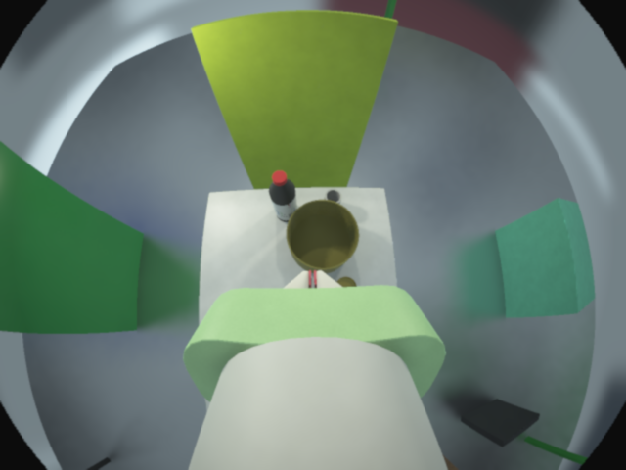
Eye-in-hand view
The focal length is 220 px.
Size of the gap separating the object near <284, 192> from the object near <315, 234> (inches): 0.6
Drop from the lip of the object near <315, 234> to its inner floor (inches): 3.6
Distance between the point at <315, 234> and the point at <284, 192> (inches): 6.8
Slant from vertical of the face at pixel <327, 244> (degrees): 90
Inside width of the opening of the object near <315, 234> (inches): 6.4
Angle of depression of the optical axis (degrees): 73
